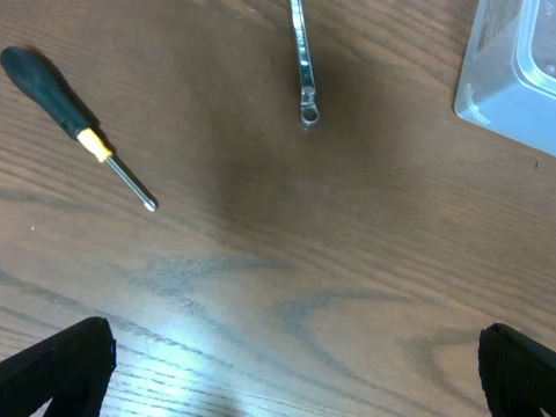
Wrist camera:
Say how far the tool tip is from the screwdriver at (29, 71).
around 278 mm
What's the gripper-frame vertical offset between the gripper's line and the shiny metal wrench at (309, 111)?
up by 9 mm
distance left right from fingers to the shiny metal wrench at (309, 111)?
right by 10 mm
How much further along its pointing direction must the tool tip go to reach the level of the shiny metal wrench at (309, 111)?
around 235 mm
